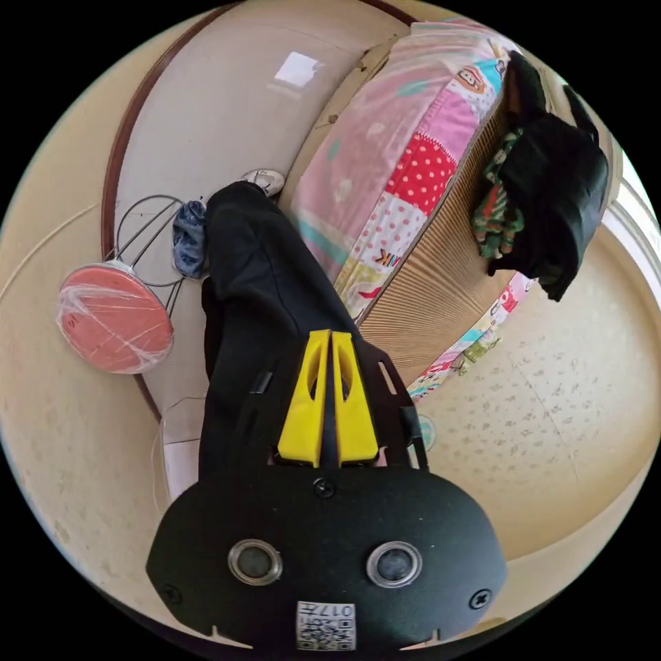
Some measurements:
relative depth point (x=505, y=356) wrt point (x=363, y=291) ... 33 in.
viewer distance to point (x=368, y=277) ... 12 in.
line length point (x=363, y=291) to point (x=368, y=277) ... 1 in.
